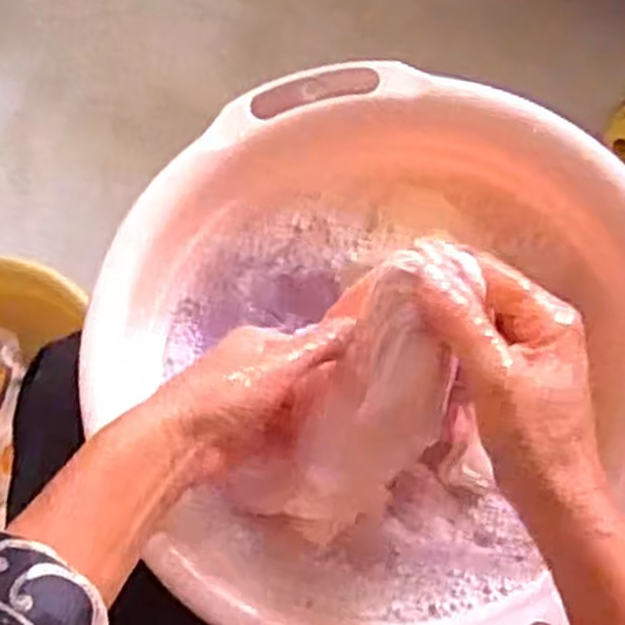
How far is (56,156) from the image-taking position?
4.080 ft

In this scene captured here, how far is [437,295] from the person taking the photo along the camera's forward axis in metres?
0.425

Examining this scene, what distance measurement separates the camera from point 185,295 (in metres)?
0.637

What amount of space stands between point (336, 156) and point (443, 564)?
273 mm

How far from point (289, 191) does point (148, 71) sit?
71.6cm

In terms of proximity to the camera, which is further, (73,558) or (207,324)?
(207,324)

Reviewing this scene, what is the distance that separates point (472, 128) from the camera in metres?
0.602

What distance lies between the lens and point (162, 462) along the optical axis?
0.483m

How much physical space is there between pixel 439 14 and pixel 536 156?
2.386 ft

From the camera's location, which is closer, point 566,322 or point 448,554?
point 566,322

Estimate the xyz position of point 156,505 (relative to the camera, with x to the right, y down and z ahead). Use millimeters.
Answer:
(-81, 101, 480)

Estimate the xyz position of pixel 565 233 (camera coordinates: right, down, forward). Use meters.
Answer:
(0.162, -0.049, 0.599)

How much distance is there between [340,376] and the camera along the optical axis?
0.533m

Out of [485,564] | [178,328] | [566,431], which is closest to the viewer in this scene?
[566,431]

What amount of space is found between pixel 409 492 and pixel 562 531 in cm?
18.1

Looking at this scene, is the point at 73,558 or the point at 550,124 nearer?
the point at 73,558

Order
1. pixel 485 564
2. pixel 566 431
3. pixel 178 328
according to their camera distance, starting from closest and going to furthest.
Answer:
1. pixel 566 431
2. pixel 485 564
3. pixel 178 328

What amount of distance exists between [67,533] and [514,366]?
0.753 ft

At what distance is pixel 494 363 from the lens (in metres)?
0.417

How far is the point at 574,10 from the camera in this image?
1.161 meters

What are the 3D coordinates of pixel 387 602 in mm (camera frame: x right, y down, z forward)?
(45, 174, 548)

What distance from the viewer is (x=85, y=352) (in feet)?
1.880

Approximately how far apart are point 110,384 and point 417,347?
229 millimetres
